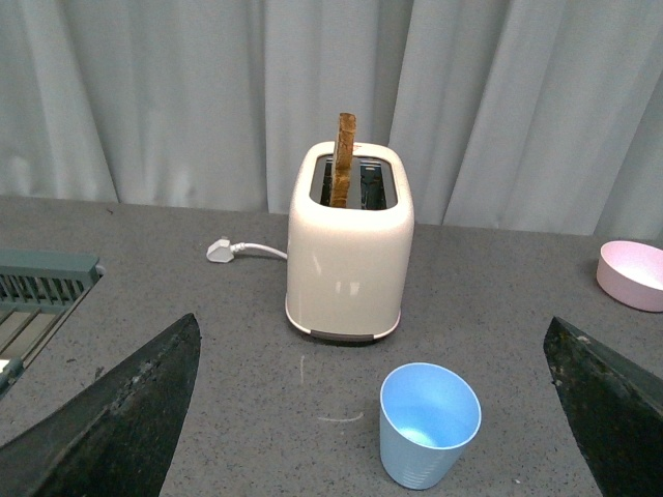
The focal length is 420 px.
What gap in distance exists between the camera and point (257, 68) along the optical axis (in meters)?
0.606

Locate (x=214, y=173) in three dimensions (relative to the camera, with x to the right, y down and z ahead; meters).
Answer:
(-0.196, -0.137, 0.698)

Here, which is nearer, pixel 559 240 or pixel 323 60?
pixel 323 60

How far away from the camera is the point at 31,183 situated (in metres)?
0.731

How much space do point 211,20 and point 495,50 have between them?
15.45 inches

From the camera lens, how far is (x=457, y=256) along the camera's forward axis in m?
0.646

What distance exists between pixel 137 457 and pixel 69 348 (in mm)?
457

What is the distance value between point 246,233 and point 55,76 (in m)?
0.363

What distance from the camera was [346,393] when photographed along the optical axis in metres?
0.419

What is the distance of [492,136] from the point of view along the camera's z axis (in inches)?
24.31

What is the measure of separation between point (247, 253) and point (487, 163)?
15.63 inches

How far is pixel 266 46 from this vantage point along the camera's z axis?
1.882 ft

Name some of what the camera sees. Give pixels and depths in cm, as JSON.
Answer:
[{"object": "green rack", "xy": [41, 290], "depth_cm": 58.6}]

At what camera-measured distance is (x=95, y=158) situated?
2.249 ft

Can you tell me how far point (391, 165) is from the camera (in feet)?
1.639

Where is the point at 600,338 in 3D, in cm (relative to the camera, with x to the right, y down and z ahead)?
(33.4, 10.3, 50.9)

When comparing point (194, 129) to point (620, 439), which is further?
point (194, 129)

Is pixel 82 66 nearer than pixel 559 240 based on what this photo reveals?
Yes
